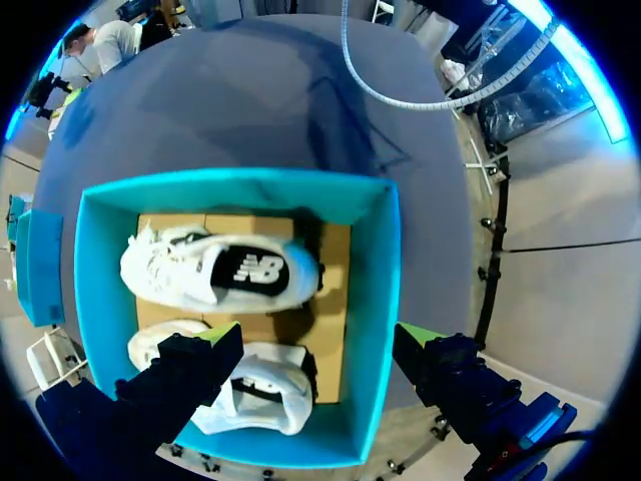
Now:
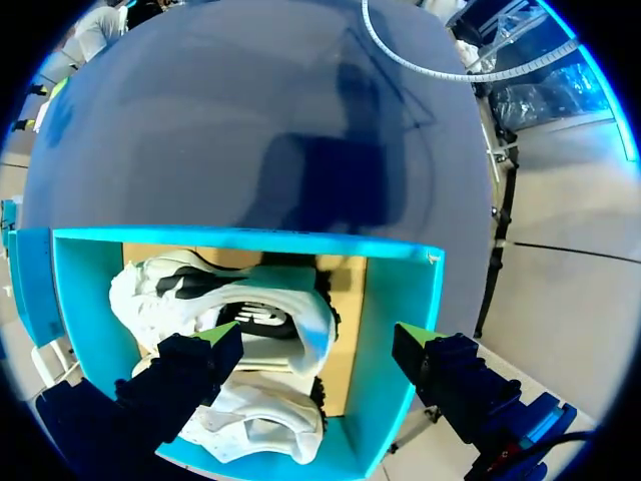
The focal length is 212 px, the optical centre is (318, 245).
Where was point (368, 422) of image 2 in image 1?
[359, 389]
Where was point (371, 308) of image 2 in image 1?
[355, 272]
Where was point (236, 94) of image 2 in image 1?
[244, 108]
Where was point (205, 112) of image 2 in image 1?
[219, 121]
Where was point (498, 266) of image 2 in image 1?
[496, 275]
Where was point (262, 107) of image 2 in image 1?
[265, 118]
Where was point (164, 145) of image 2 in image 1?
[183, 145]
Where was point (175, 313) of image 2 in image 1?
[183, 255]
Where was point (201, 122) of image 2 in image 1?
[216, 128]
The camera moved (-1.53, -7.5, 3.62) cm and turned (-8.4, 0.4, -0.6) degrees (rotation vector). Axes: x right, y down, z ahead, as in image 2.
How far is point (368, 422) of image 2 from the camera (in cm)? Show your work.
In image 1: (359, 389)
Lens distortion: too large to triangulate
Depth ~ 17.6 cm
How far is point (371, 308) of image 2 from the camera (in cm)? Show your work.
In image 1: (355, 272)
Lens distortion: small
With the camera's turn undone = (355, 272) rotated by (8.4, -0.4, 0.6) degrees = (353, 241)
Parallax in y = 241 - 308 = -67 px
Pixels from centre = 241 - 245 = -4 px
Depth = (focal length * move down - pixels from centre * move ahead) / parallax = (212 * (-7.5) - (-4) * 3.62) / (-67) = (-1590 - (-14.48)) / (-67) = -1575.52 / (-67) = 23.5 cm
